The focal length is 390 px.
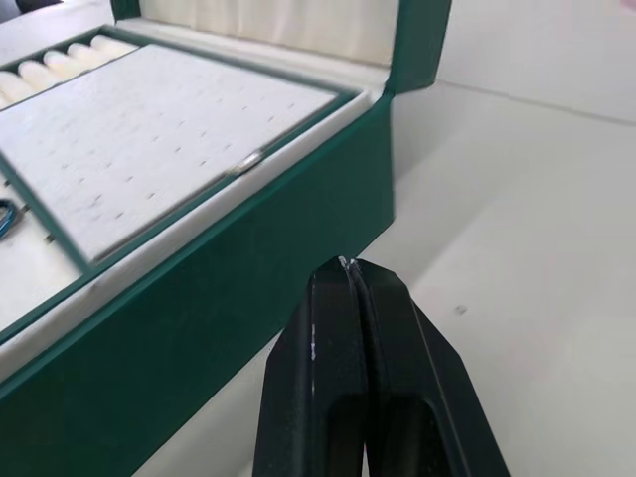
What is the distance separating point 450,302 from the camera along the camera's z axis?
0.460 ft

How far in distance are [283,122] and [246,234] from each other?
0.140ft

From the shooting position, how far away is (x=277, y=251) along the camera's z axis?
121mm

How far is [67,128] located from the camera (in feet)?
0.51

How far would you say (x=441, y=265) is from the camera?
0.15 metres

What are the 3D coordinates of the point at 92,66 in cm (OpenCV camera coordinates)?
(-12.5, -9.7, 21.4)

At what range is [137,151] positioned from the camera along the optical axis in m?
0.13

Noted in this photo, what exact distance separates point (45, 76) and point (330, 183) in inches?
7.54

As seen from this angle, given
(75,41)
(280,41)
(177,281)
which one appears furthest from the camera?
(75,41)

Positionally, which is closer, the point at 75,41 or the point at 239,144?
the point at 239,144

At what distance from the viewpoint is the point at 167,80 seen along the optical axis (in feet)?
0.57

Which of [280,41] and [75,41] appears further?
[75,41]

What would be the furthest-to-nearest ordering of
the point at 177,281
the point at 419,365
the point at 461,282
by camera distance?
the point at 461,282, the point at 177,281, the point at 419,365

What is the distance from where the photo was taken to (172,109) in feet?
0.50

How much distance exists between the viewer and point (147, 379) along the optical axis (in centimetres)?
10.5

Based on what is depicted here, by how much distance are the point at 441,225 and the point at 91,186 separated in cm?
13.4

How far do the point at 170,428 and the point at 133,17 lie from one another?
10.41 inches

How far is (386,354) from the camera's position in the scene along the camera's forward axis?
61 millimetres

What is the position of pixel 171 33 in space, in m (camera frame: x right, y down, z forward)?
(-0.084, -0.120, 0.223)

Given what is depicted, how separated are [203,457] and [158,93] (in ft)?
0.46

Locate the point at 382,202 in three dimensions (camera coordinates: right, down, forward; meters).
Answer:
(0.026, -0.015, 0.154)

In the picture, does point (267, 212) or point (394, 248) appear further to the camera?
point (394, 248)

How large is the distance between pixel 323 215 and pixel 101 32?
0.23m
